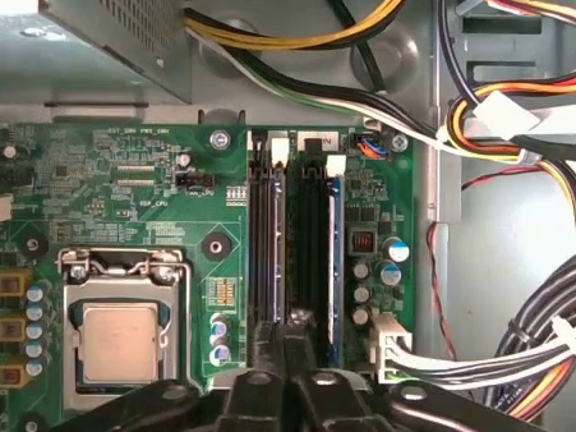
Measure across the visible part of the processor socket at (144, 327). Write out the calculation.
Physical size ≈ 5.0 cm
Endpoints: (62, 329), (189, 327)
Apparent size = √((189 − 62)² + (329 − 327)²) = 127 px
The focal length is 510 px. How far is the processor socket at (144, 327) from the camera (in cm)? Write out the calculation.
Depth = focal length × physical size ÷ apparent size = 510 × 5.0 ÷ 127 = 20.1 cm
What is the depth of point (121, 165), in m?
0.206
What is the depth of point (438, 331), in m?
0.213
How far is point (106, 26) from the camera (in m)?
0.094
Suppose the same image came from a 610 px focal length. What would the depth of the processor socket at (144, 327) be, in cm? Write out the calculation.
Depth = focal length × physical size ÷ apparent size = 610 × 5.0 ÷ 127 = 24.0 cm
